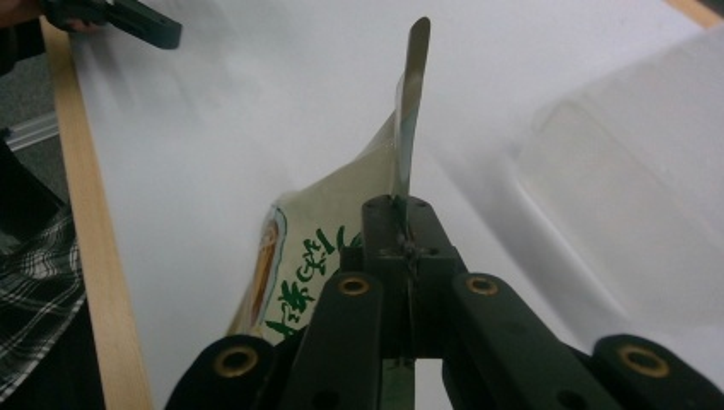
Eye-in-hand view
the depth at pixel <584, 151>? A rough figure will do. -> Pixel <584, 151> sits about 27 cm away.
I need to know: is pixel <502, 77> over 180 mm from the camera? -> yep
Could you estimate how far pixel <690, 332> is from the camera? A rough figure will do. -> Somewhere near 21 cm.
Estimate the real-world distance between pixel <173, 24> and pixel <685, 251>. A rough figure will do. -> It comes to 36 cm.
